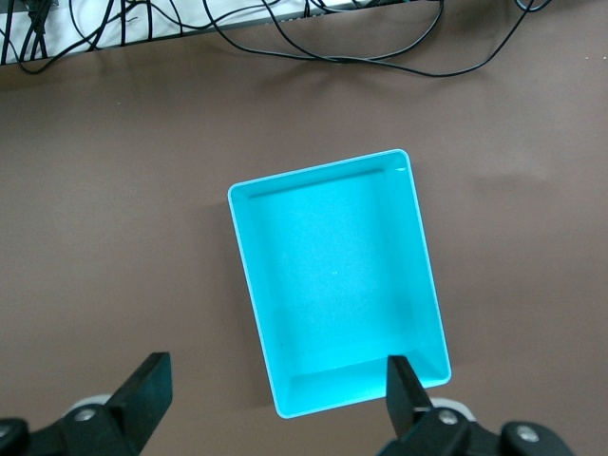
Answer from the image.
What distance separates the turquoise bin near (332, 285) from the camera? In inches, please. Just the number.
=> 23.0
Estimate the distance from the camera to the surface at (409, 155). In inches, please. Just the number.
=> 22.9
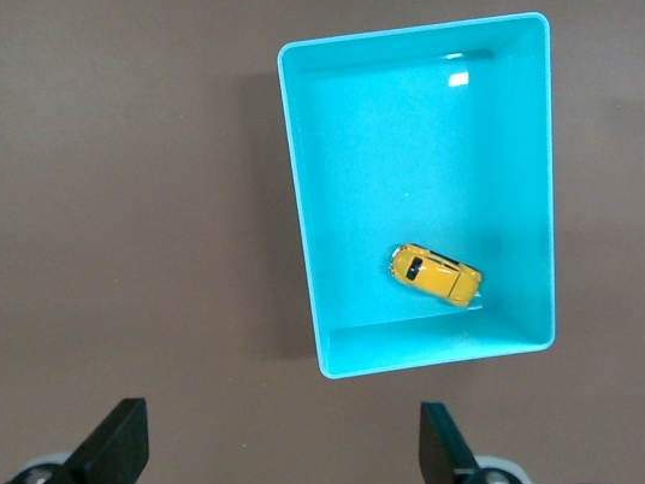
What distance separates the car near (435, 275) from the camera? In inches, please. Just the number.
=> 20.5
Estimate the distance from the camera to the surface at (173, 228). In inches, please. Just the number.
=> 20.9
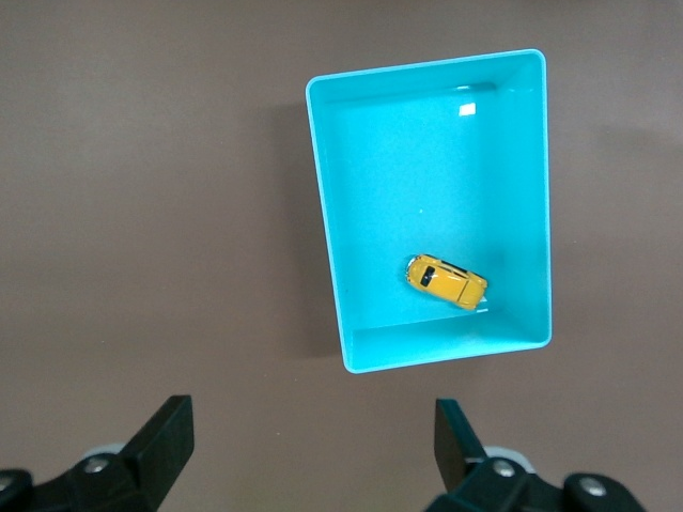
What distance separates the surface at (533, 74) from the camera? In inches, please. Just the number.
=> 16.5
Estimate the distance from the camera to the car near (446, 281). In inches, please. Just the number.
=> 20.5
